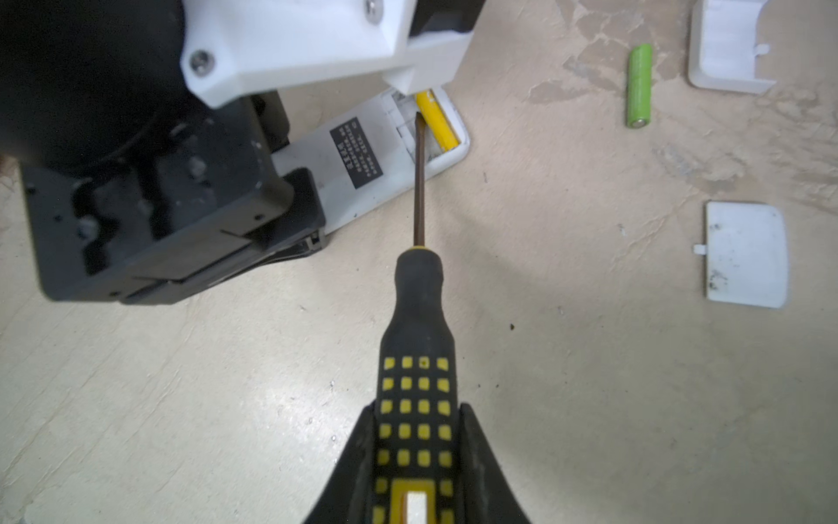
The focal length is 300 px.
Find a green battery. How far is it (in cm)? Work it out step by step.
Location: (640, 86)
Edge pixels: (637, 128), (640, 45)
Span in the image = sqrt((640 - 637)^2 + (128 - 45)^2) = 83 px
True span ≈ 4.4 cm
Distance = focal length * true span / span in the image = 300 * 4.4 / 83 = 15.9 cm
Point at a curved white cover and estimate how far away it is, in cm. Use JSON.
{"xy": [730, 45], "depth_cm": 16.6}
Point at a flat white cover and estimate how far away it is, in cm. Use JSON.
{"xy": [745, 253], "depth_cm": 14.8}
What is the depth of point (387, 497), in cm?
6.2
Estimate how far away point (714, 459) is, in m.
0.140
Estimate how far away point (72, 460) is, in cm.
17.1
